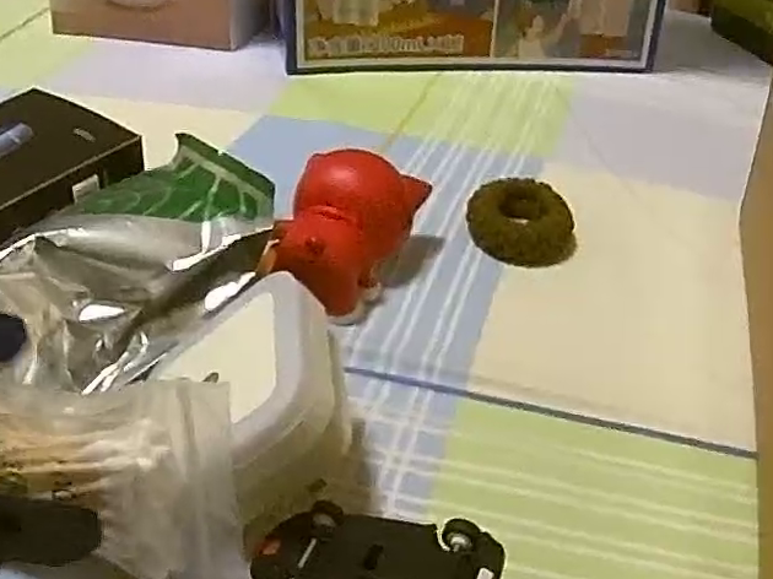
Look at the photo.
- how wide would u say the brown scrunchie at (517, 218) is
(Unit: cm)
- 4.3 centimetres.
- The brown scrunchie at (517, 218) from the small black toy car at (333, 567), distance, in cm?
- 20.6 centimetres.
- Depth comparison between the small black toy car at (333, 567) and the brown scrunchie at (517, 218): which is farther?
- The brown scrunchie.
